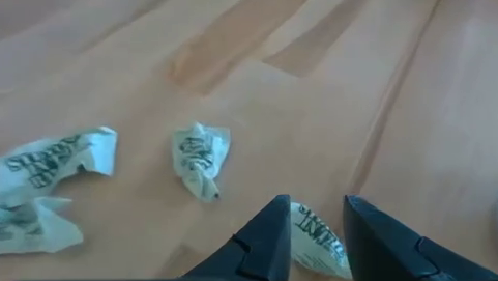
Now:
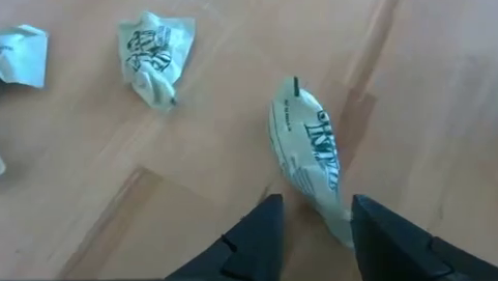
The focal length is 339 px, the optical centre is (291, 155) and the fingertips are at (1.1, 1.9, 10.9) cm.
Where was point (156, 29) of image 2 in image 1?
[203, 137]
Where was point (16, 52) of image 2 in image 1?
[96, 148]
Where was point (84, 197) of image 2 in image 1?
[139, 267]
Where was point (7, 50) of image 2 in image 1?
[92, 146]
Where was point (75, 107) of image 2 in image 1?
[135, 193]
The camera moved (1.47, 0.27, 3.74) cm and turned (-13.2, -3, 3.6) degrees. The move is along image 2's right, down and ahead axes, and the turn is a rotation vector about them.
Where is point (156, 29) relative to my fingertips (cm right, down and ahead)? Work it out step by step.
Same point in image 1: (203, 137)
Lens distortion: small
Corrected for the turn = (203, 137) rotated by (13.2, 3, -3.6) degrees = (215, 62)
Shift in x = 215 − 156 = 59 px
Pixels from centre = 215 − 291 = -76 px
Depth = (focal length × move right − pixels from centre × move ahead) / shift = (339 × 1.47 − (-76) × 3.74) / 59 = (498.33 − (-284.24)) / 59 = 782.57 / 59 = 13.3 cm
Right of the camera = (x − centre x) × depth / focal length = (156 − 291) × 13.3 / 339 = -5.3 cm
Down from the camera = (y − centre y) × depth / focal length = (29 − 155) × 13.3 / 339 = -4.9 cm
From the fingertips = (right, down, depth) − fingertips = (-5.3, -4.9, 13.3) − (1.1, 1.9, 10.9) = (-6.4, -6.8, 2.4) cm
If I closed now, would that point be between the fingertips? no
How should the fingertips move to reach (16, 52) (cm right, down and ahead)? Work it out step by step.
Same point in image 1: (96, 148)
Lens distortion: small
Corrected for the turn = (96, 148) rotated by (13.2, 3, -3.6) degrees = (112, 81)
Shift in x = 112 − 16 = 96 px
Pixels from centre = 112 − 291 = -179 px
Depth = (focal length × move right − pixels from centre × move ahead) / shift = (339 × 1.47 − (-179) × 3.74) / 96 = (498.33 − (-669.46)) / 96 = 1167.79 / 96 = 12.2 cm
Right of the camera ≈ -10.1 cm
Down from the camera ≈ -3.8 cm
From the fingertips = (right, down, depth) − fingertips = (-10.1, -3.8, 12.2) − (1.1, 1.9, 10.9) = (-11.2, -5.7, 1.3) cm
If I closed now, would that point be between the fingertips? no
